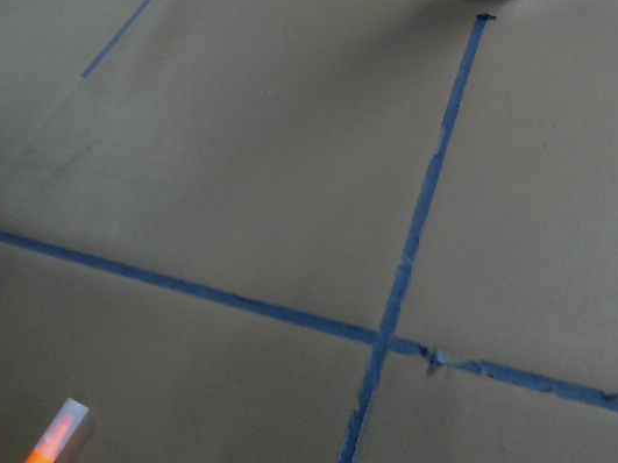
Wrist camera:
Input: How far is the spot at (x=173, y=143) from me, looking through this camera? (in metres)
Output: 0.493 m
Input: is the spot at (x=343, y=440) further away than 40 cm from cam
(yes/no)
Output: no
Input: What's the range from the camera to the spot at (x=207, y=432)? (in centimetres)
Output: 33.4 cm
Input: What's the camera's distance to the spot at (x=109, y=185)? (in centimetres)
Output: 47.7 cm
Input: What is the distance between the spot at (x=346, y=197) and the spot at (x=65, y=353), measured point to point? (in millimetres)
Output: 237 mm
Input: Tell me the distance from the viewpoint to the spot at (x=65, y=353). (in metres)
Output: 0.384 m
